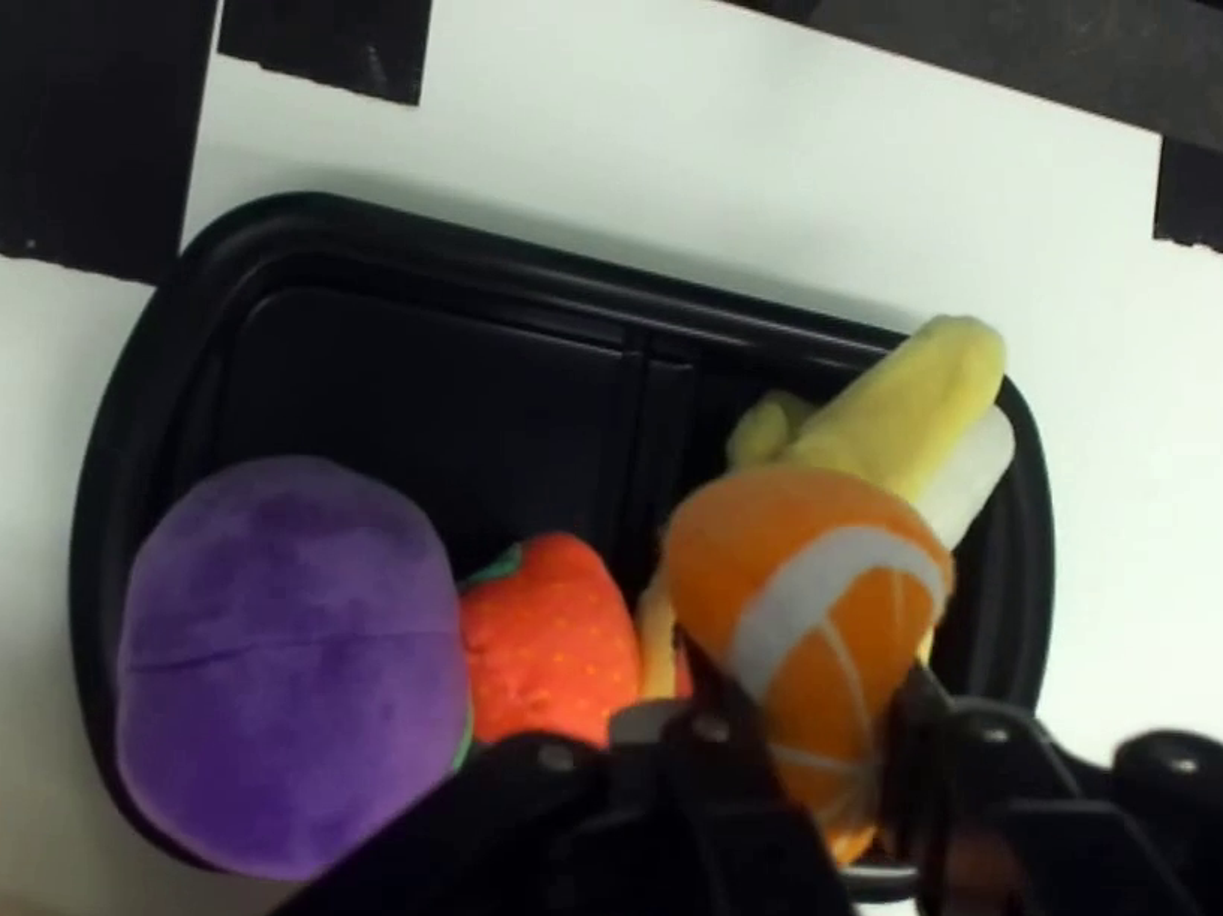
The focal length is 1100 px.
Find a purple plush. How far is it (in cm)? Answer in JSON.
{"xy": [291, 633], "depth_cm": 19.9}
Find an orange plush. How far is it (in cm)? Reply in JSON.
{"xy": [809, 563], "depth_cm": 15.5}
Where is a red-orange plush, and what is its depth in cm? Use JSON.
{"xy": [550, 641], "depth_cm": 24.5}
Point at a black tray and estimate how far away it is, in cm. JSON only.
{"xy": [517, 376], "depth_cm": 29.0}
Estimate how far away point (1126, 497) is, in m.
0.36
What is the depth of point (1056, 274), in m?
0.35
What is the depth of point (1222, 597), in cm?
37.4
